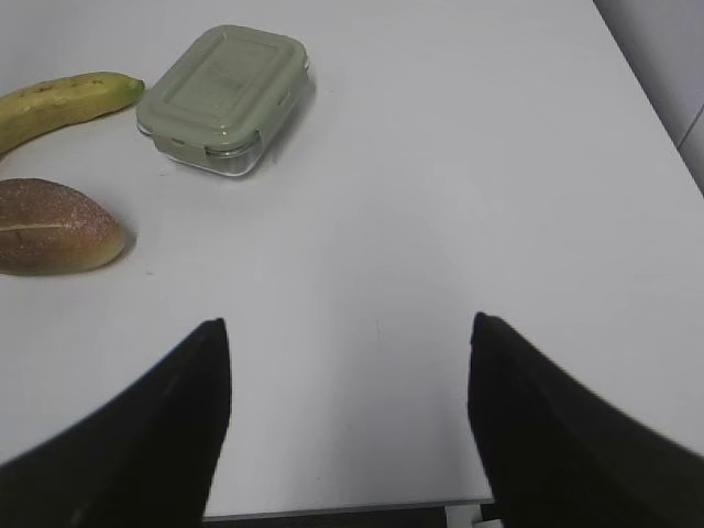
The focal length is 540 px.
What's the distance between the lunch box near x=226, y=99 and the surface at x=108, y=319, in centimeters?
~18.5cm.
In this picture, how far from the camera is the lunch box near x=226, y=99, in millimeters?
~421mm.
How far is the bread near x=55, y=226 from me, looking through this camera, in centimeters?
~36.2cm.
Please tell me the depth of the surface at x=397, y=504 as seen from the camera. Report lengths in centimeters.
~30.7cm.
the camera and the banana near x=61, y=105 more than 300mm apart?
Yes.
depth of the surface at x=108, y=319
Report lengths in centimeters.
~37.9cm.
